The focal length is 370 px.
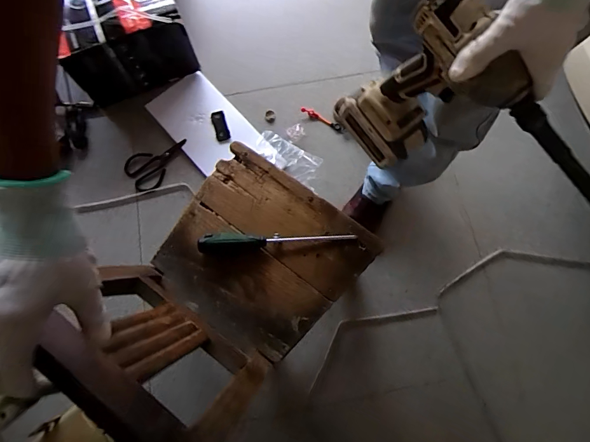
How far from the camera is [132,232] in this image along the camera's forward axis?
35.74 inches

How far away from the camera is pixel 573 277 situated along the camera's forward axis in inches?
34.29

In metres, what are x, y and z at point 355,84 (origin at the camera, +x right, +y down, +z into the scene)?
(0.165, -0.376, 1.012)

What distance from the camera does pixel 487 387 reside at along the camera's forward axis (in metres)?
0.801

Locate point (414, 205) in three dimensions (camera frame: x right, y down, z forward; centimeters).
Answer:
(31.1, -4.0, 95.4)

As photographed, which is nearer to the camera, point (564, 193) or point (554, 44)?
point (554, 44)

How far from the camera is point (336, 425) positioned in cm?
79.3

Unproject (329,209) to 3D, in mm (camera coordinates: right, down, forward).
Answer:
(58, -19, 630)

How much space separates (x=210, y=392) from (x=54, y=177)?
732mm

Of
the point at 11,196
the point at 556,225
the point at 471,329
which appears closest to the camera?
the point at 11,196

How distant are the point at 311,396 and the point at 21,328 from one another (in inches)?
26.72

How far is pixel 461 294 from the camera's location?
85.7 centimetres

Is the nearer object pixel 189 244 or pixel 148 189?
pixel 189 244

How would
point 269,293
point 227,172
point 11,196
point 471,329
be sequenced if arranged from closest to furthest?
point 11,196, point 269,293, point 227,172, point 471,329

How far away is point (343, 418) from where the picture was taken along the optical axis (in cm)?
79.8

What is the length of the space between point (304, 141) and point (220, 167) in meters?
0.350

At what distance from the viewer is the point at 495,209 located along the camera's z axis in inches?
37.20

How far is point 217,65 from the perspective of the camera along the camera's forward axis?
6.732ft

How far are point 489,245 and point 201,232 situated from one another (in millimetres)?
690

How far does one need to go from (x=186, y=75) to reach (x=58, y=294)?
0.883 m

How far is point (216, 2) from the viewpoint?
1971 mm

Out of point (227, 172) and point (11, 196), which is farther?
point (227, 172)

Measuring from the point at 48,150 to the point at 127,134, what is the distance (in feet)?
2.551
